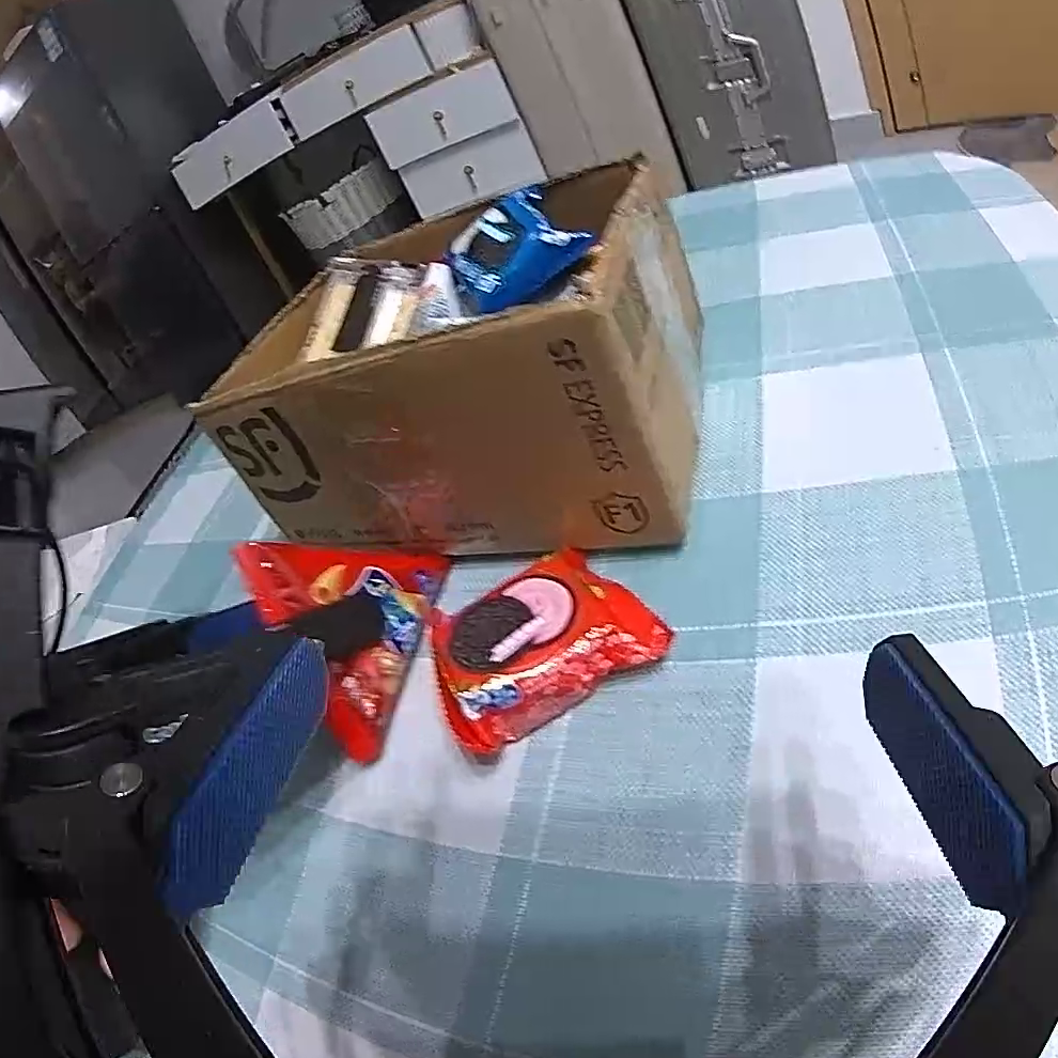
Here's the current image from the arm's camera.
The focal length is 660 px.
**Question:** In pixel coordinates with the origin at the top-left and y increasing downward, which has the larger y value: the red cookie pack at (x=531, y=648) or the blue cookie pack at (x=508, y=252)?
**Answer:** the red cookie pack

**Question:** Scrolling through this picture from its lower end, which of the blue cookie pack at (x=508, y=252) or the red cookie pack at (x=531, y=648) do you come across first?
**Answer:** the red cookie pack

